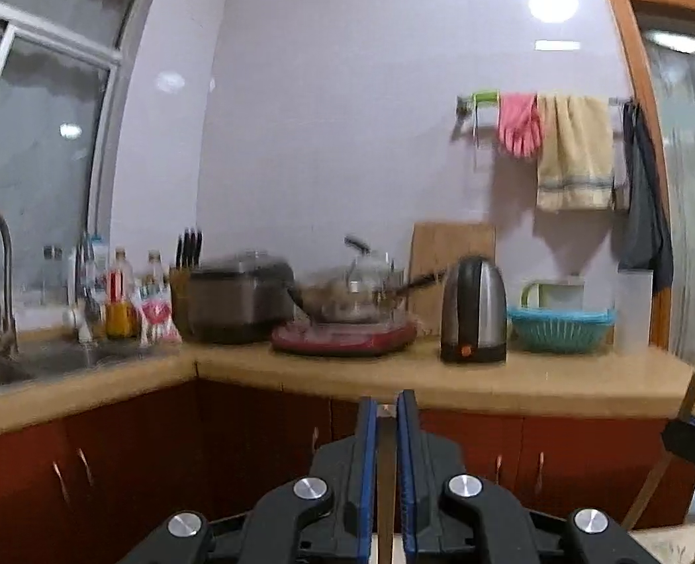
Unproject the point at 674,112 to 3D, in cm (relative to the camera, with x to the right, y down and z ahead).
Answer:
(123.5, -69.0, 108.2)

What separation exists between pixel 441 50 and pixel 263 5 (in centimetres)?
92.6

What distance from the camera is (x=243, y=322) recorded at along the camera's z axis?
1.022 m

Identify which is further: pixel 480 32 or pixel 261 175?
pixel 261 175

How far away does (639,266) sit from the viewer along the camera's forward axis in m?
0.891

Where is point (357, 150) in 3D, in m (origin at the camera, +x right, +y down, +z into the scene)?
(0.027, -0.453, 1.345)

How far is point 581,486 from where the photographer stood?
564 mm

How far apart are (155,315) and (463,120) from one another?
1.112 metres

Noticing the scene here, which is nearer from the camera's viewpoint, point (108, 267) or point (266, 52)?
point (108, 267)

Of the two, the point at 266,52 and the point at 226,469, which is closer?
the point at 226,469

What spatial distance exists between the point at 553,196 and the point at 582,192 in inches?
3.61

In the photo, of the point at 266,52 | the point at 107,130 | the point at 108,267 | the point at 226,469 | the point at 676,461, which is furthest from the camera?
the point at 266,52

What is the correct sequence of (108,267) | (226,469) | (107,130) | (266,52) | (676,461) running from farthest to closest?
(266,52), (107,130), (108,267), (226,469), (676,461)

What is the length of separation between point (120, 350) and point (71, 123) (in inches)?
38.23

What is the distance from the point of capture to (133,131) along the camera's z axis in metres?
1.305

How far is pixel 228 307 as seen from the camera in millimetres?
1019

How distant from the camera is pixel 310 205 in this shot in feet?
4.646

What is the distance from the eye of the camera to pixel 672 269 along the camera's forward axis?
2.790 ft

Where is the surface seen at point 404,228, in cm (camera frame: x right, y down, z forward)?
(17.9, -17.2, 127.9)

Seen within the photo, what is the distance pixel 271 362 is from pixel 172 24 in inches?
59.62

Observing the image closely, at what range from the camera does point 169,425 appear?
81.0 cm

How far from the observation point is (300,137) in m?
1.438

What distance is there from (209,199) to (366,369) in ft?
3.789
